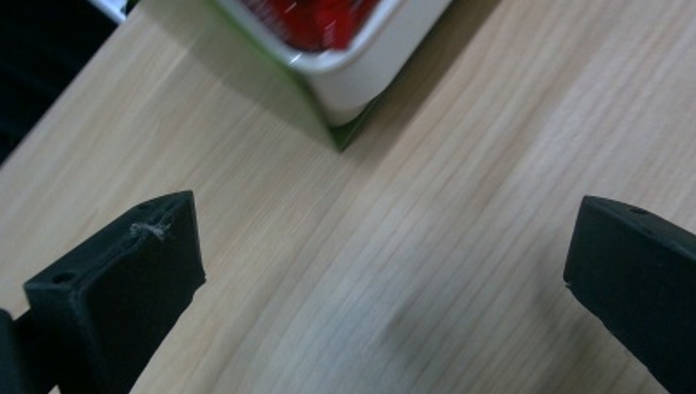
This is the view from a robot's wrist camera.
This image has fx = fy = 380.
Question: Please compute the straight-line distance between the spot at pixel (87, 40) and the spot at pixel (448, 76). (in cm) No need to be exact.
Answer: approximately 219 cm

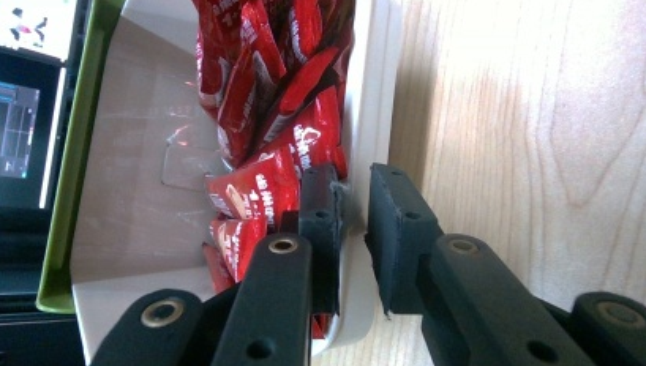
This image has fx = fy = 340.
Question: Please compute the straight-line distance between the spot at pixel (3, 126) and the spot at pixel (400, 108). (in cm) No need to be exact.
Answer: approximately 183 cm

